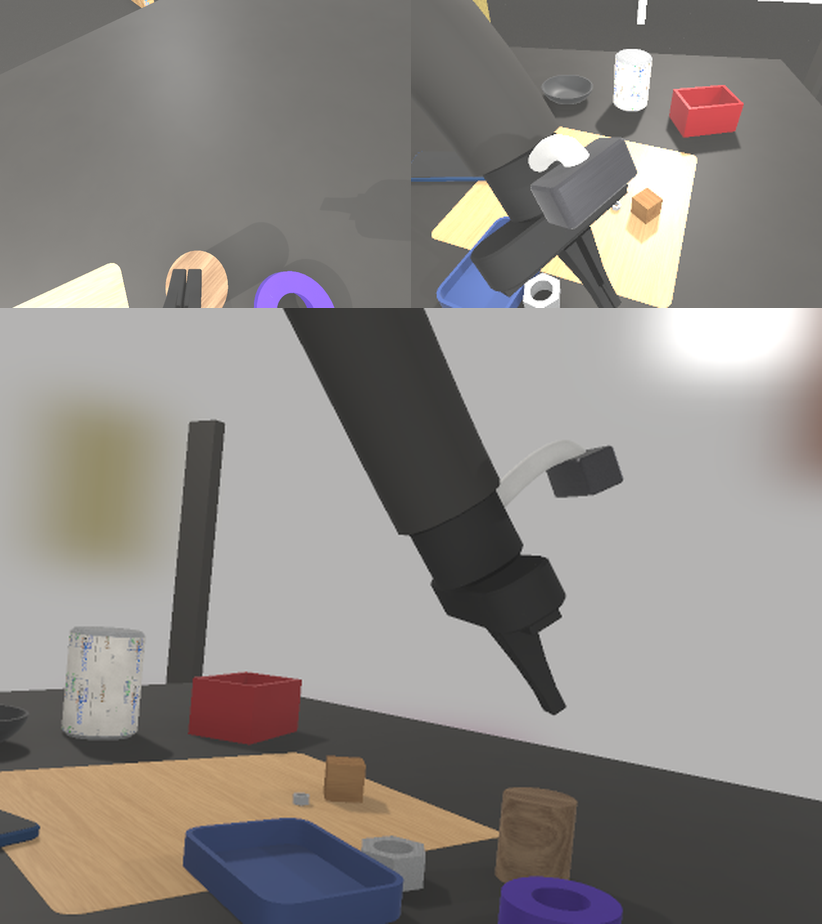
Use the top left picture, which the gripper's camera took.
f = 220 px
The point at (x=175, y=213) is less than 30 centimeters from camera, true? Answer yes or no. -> Yes.
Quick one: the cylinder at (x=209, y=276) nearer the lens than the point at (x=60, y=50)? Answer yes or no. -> Yes.
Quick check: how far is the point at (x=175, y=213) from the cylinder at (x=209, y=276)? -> 9.2 centimeters.
